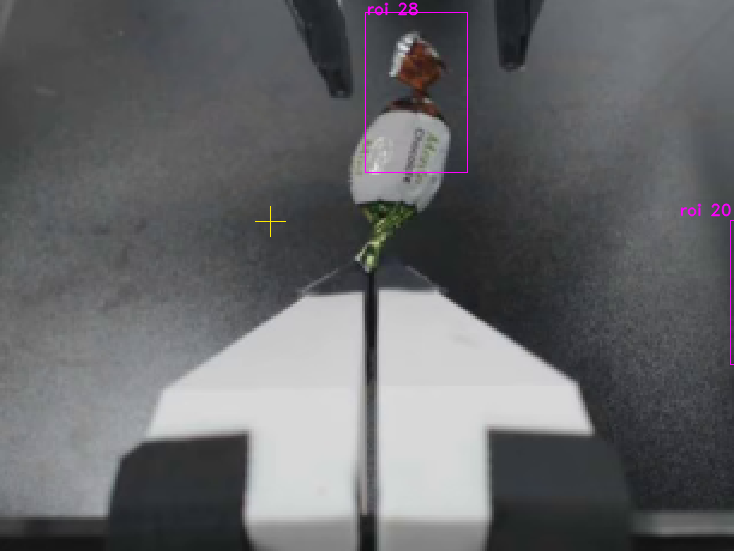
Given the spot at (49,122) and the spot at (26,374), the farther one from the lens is the spot at (49,122).
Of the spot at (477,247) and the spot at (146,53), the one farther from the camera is the spot at (146,53).
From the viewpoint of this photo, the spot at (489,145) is 16.5 inches away.
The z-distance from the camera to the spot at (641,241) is 14.8 inches.
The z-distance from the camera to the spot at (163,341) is 15.4 inches.
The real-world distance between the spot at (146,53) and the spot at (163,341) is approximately 8.7 inches.
